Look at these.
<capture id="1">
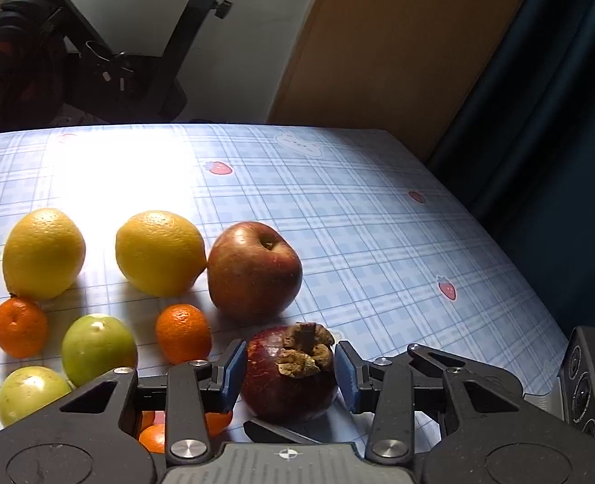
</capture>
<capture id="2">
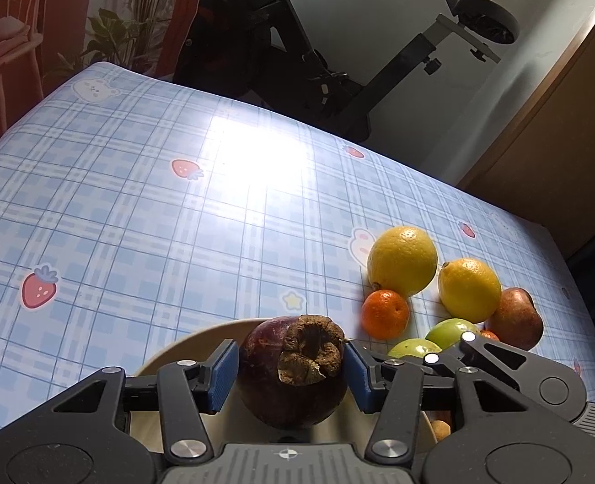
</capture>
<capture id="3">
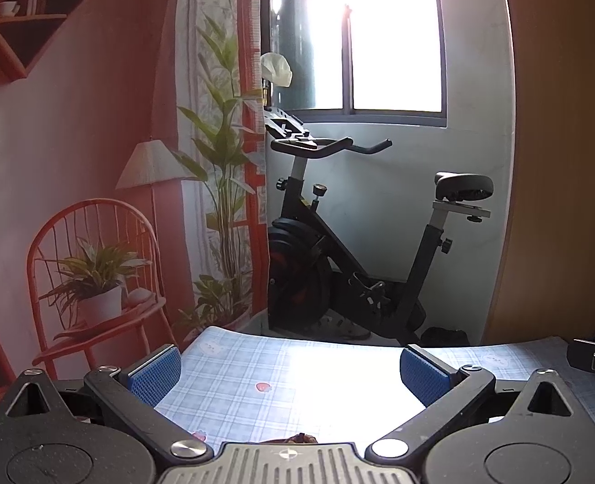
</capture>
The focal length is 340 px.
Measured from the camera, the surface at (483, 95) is 43.6 inches away.
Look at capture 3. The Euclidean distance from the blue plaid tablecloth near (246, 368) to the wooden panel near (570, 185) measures 31.3 inches.
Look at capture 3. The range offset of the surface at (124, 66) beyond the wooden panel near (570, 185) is 6.3 inches.
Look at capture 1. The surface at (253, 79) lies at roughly 44.3 inches from the camera.
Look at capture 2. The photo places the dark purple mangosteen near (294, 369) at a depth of 5.3 inches.
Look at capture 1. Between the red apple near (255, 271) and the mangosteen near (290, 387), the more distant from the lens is the red apple.
